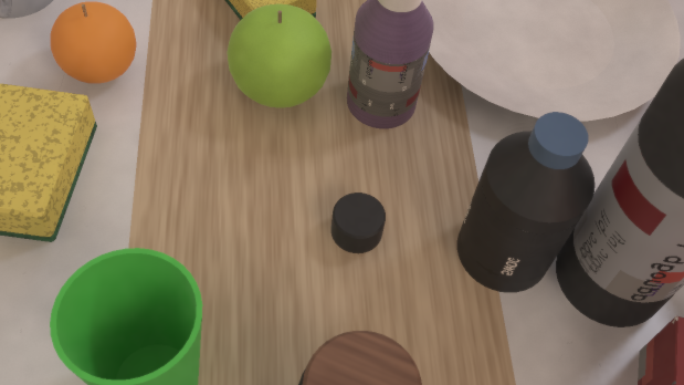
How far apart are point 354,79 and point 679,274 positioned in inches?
9.98

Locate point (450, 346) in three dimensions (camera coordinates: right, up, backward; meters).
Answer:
(0.069, -0.098, -0.504)

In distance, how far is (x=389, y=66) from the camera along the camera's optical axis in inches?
20.99

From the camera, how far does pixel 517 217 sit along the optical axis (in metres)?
0.451

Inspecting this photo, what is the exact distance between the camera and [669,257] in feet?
1.430

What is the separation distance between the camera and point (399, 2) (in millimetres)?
499

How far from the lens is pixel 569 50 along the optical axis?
25.31 inches

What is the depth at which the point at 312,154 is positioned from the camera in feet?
1.890

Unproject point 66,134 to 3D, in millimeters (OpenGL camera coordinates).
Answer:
(-183, 39, -529)

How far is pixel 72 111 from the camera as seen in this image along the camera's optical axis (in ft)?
1.770

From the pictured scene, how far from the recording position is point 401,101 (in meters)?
0.568

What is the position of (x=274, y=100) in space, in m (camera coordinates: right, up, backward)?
(-0.048, 0.066, -0.562)

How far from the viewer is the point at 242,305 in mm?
510
